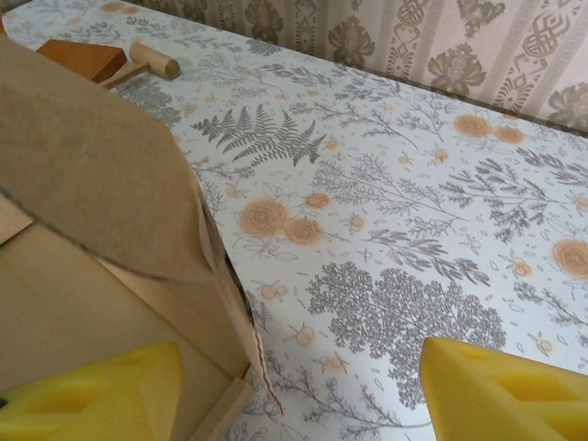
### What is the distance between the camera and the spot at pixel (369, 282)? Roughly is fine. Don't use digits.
Thirty centimetres

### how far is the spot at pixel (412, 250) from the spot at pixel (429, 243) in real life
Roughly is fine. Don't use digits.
Two centimetres

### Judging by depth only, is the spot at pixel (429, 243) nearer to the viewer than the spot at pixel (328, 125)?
Yes

